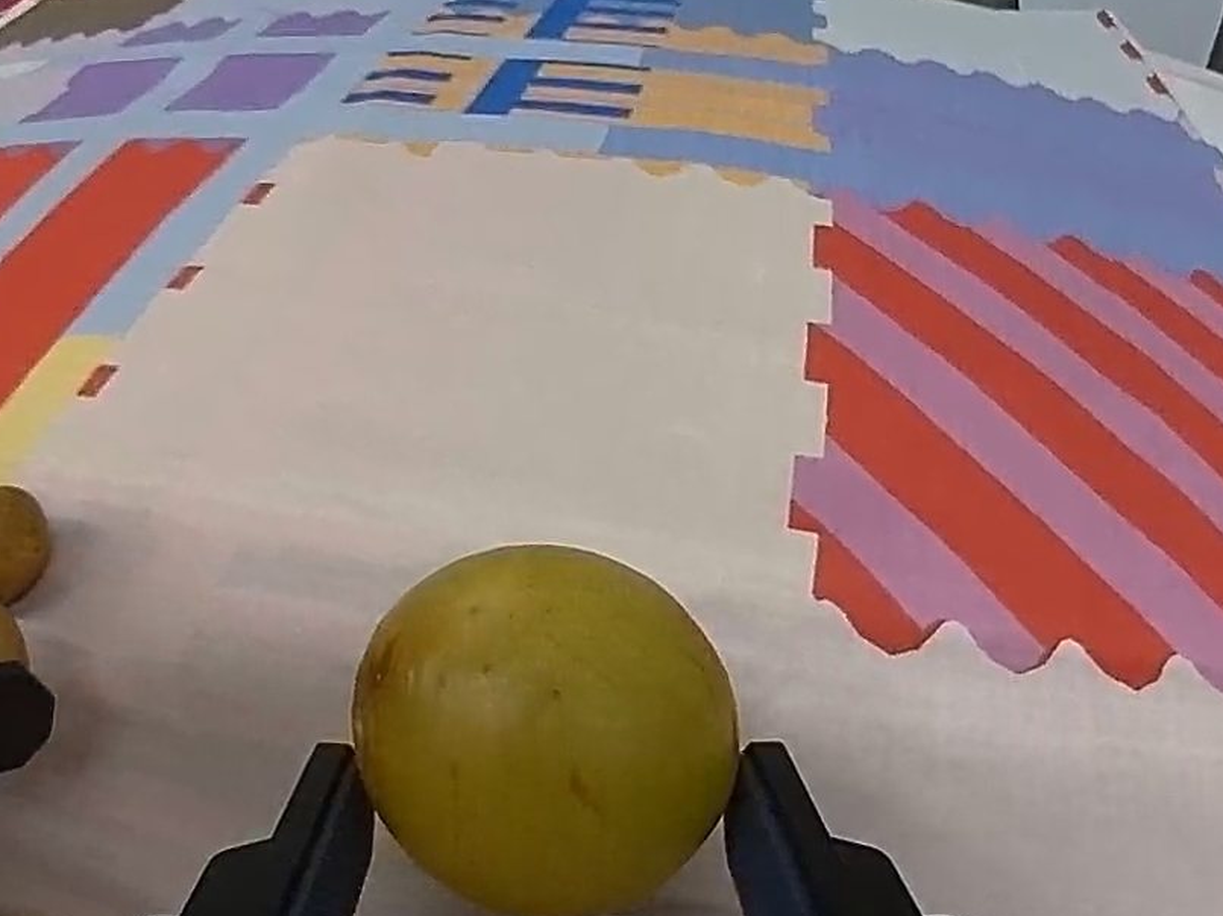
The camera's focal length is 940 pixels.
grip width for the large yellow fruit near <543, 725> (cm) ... 5
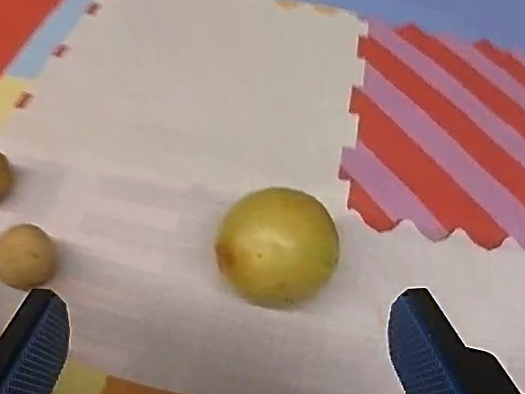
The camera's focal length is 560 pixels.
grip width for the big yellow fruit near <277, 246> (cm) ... 5
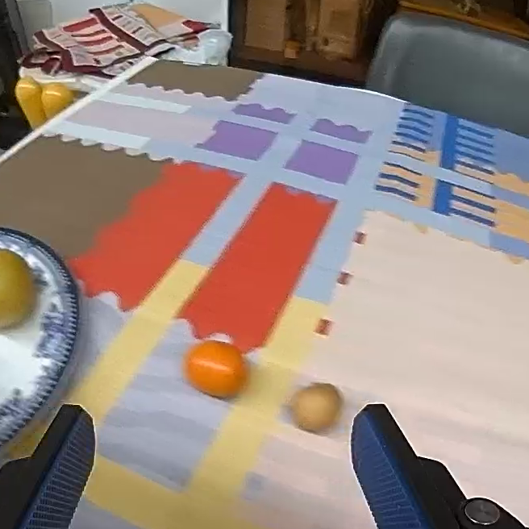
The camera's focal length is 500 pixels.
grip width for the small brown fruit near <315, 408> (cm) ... 3
